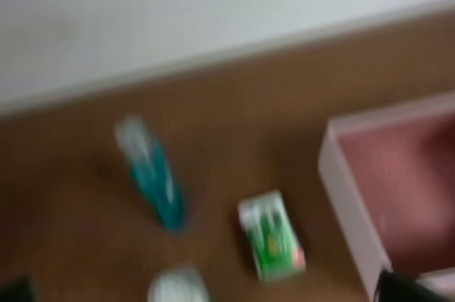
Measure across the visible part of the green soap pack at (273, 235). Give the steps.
Real size ≈ 5.2 cm
Endpoints: (250, 243), (292, 229)
Size in the image = √((292 − 250)² + (243 − 229)²) = 44 px
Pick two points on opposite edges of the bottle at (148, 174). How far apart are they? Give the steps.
Real size ≈ 4.0 cm
Endpoints: (135, 180), (168, 166)
Size in the image = √((168 − 135)² + (180 − 166)²) = 36 px
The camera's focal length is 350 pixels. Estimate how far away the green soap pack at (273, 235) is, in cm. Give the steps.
Distance = focal length × real size / size in the image = 350 × 5.2 / 44 = 41.4 cm
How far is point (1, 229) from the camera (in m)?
0.512
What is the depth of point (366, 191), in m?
0.464
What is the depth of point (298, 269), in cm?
42.7
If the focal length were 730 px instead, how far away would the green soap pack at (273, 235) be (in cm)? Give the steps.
Distance = focal length × real size / size in the image = 730 × 5.2 / 44 = 86.3 cm
